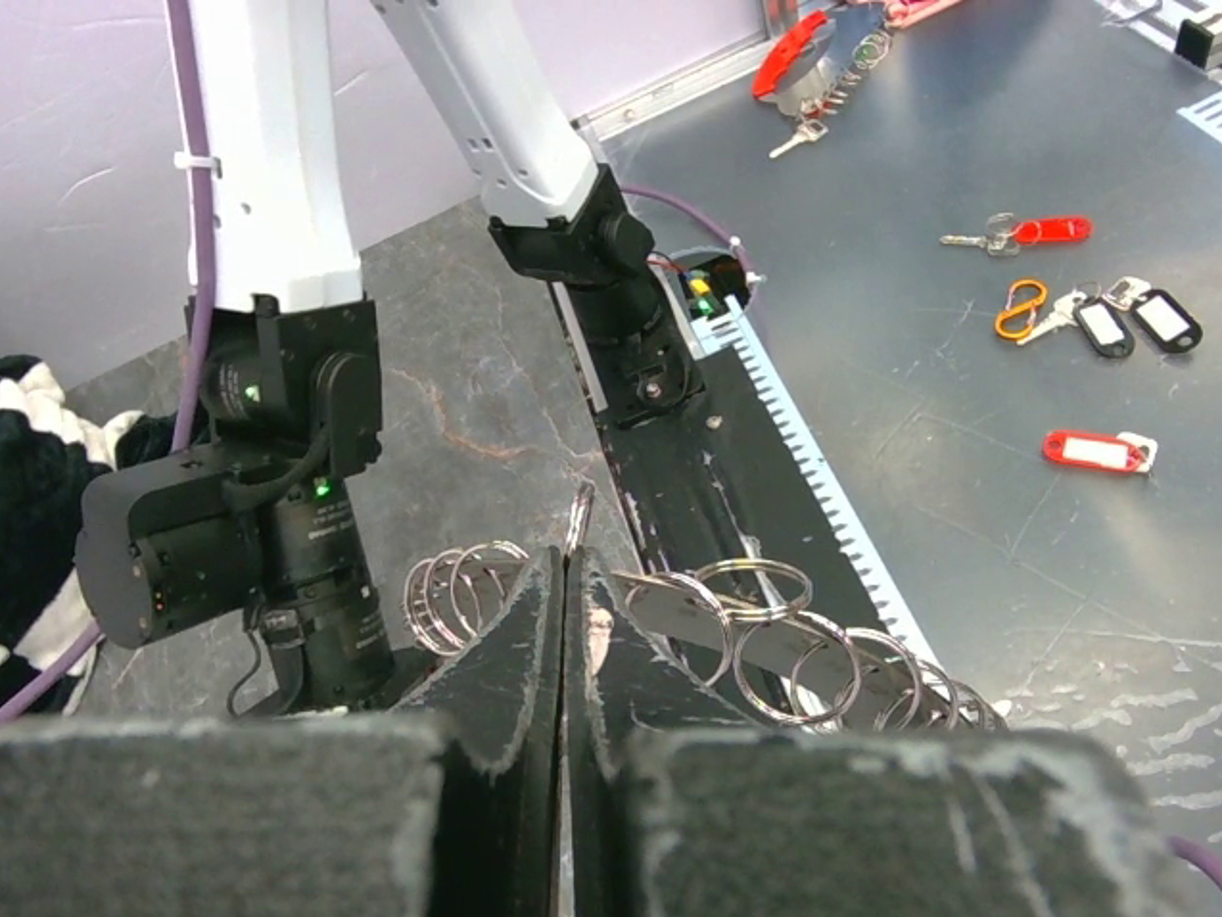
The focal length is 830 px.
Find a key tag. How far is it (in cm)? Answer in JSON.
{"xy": [1159, 315], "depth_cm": 49.3}
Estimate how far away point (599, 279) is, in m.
0.555
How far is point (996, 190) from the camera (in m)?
0.601
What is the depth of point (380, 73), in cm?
76.2
